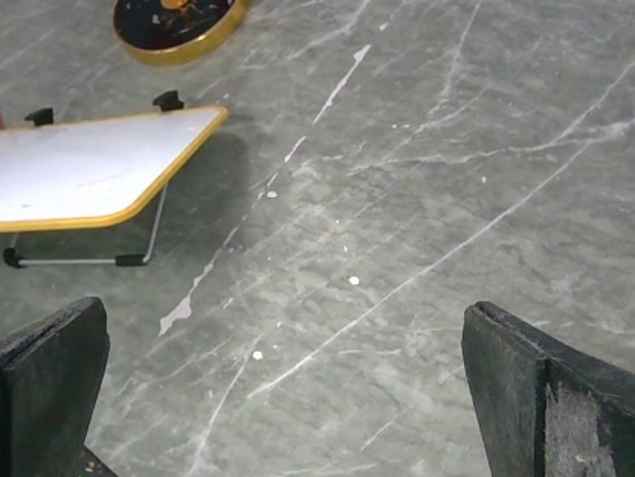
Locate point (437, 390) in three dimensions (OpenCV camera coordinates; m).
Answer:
(0.083, 0.106, 0.419)

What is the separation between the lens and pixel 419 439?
40.8 centimetres

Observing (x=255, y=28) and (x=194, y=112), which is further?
(x=255, y=28)

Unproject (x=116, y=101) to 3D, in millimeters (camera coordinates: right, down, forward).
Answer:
(-209, -142, 619)

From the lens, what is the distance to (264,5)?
624 mm

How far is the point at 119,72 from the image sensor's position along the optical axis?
63.6 centimetres

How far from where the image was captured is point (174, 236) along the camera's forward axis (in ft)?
1.733

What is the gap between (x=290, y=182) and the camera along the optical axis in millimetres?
523

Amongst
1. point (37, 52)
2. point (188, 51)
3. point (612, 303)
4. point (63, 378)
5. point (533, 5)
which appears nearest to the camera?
point (63, 378)

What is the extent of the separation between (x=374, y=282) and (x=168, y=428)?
193mm

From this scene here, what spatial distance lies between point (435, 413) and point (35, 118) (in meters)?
0.472

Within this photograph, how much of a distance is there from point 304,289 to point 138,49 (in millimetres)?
327

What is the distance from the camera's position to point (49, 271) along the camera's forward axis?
1.794 ft

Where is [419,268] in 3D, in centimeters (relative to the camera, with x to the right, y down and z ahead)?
(7.7, 2.3, 46.0)

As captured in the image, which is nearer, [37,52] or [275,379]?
[275,379]

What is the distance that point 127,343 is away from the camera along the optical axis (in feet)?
1.623

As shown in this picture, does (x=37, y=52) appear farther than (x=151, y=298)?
Yes

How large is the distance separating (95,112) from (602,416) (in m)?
0.620

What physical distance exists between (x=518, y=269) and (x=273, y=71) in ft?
0.983

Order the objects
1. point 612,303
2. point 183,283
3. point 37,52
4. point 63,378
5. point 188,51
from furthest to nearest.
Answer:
point 37,52, point 188,51, point 183,283, point 612,303, point 63,378

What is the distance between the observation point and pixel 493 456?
12.8cm

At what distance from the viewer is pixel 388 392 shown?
0.426m
